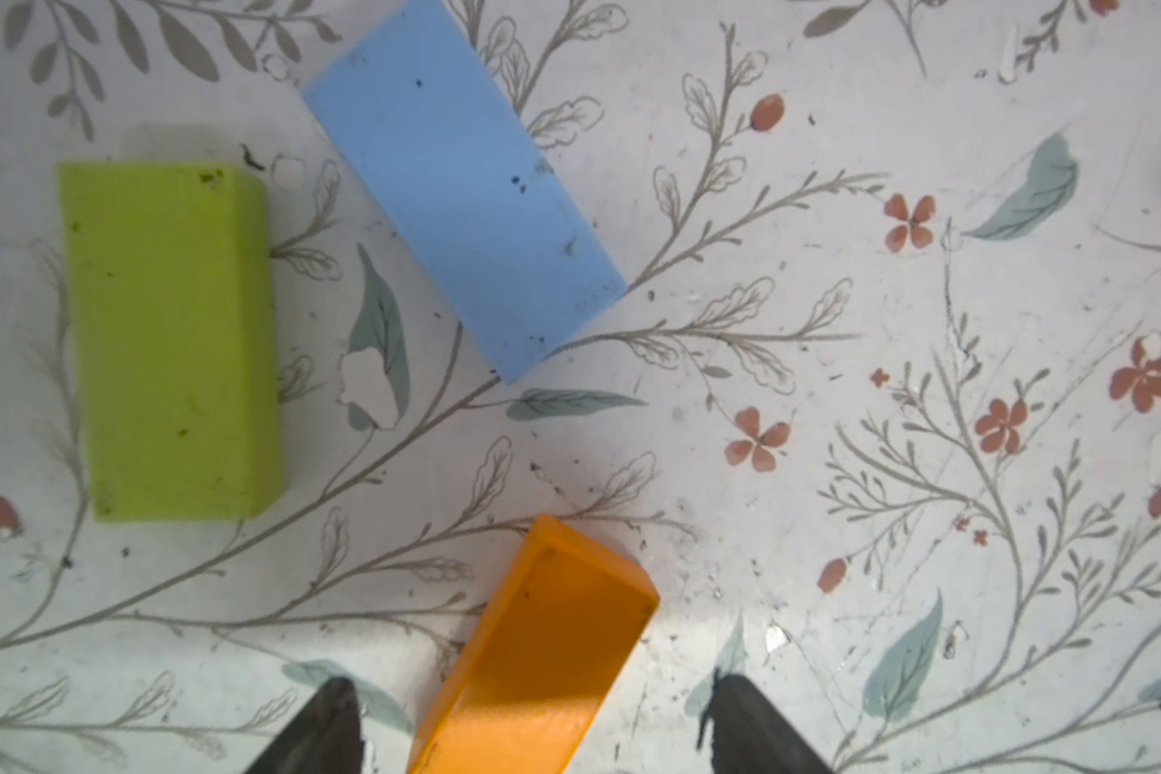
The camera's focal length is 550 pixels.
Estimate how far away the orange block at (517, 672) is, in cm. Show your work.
Actual span ≈ 3.0 cm
Opposite edges: (466, 644), (596, 717)
Span in pixels = sqrt((596 - 466)^2 + (717 - 644)^2) = 149 px
Distance from the camera = focal length * actual span / span in pixels = 550 * 3.0 / 149 = 11.1 cm
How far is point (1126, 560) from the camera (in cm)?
13.3
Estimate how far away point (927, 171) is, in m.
0.118
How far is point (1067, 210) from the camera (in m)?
0.121
